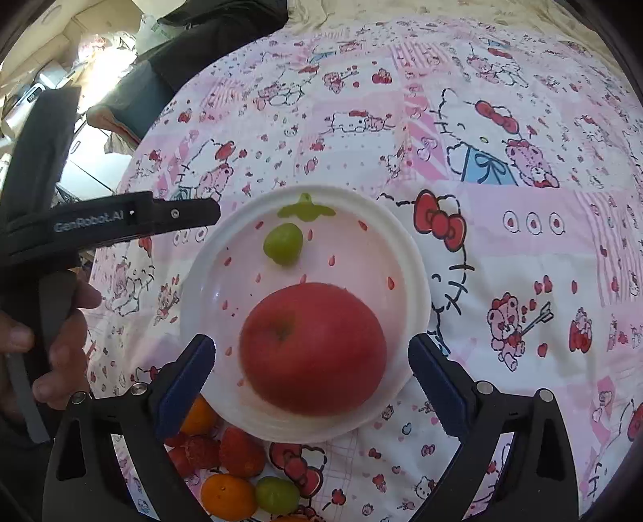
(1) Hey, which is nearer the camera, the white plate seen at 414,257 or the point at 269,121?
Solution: The white plate seen at 414,257 is closest.
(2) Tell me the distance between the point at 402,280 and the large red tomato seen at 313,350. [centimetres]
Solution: Roughly 8.3 centimetres in a straight line.
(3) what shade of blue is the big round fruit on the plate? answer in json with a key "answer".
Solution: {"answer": "it isn't blue, the big round fruit on the plate is red"}
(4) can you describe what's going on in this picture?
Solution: a black gripper is held over a bed or table covered in a pink and white hello kitty cloth, with a hand visible on the left. under it is a strawberry-patterned plate holding a big red fruit or tomato and a small green fruit. more red, orange and green fruits are grouped just below the plate, partly behind the gripper.
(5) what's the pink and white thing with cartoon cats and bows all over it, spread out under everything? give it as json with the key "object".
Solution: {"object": "a hello kitty patterned cloth"}
